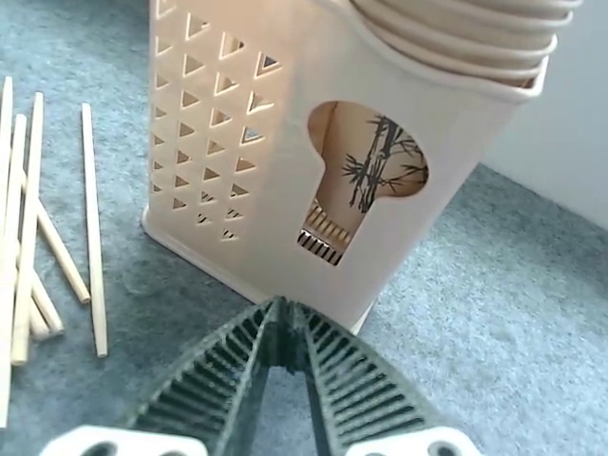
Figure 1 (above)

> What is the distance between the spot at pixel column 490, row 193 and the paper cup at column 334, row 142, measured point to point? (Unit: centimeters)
around 28 cm
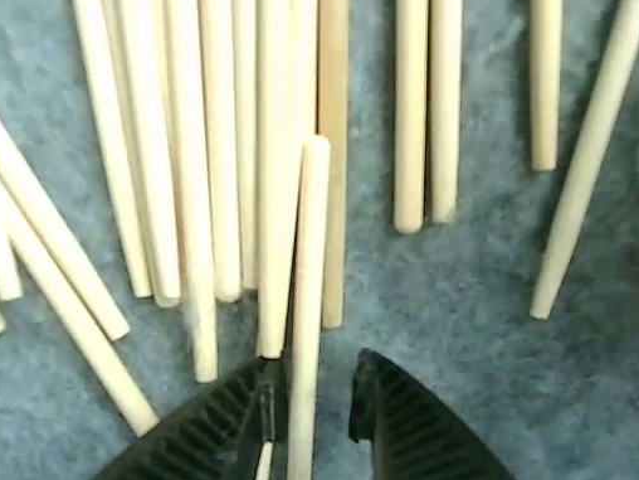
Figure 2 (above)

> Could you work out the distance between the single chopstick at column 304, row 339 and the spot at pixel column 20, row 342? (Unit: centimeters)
around 6 cm
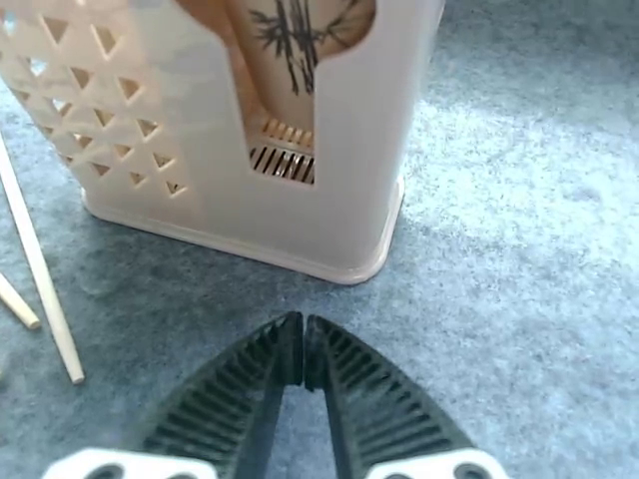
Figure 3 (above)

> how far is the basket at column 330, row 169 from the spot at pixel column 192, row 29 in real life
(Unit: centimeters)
around 5 cm
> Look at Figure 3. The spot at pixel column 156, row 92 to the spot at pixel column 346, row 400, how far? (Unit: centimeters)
around 10 cm
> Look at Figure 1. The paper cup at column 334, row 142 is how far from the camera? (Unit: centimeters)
around 17 cm
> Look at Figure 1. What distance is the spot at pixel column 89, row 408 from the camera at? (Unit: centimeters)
around 18 cm
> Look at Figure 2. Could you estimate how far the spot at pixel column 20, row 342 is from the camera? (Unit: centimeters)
around 12 cm
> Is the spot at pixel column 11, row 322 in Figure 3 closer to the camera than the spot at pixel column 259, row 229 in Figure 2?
no
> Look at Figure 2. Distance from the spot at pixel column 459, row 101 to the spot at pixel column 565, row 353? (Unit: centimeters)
around 6 cm
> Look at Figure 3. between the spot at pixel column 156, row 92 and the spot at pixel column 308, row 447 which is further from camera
the spot at pixel column 308, row 447
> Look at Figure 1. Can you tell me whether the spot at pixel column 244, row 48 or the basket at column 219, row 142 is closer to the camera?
the spot at pixel column 244, row 48
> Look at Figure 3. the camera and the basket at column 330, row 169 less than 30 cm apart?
yes
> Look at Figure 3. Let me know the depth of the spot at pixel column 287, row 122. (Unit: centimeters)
around 13 cm
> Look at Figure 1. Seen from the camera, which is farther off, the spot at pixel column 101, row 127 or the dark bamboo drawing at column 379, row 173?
the spot at pixel column 101, row 127
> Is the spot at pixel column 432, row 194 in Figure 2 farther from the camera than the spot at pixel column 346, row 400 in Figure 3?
yes
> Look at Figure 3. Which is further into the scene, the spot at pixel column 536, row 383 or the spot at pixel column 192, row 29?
the spot at pixel column 536, row 383
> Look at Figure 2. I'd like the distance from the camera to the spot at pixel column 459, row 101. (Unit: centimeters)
around 12 cm
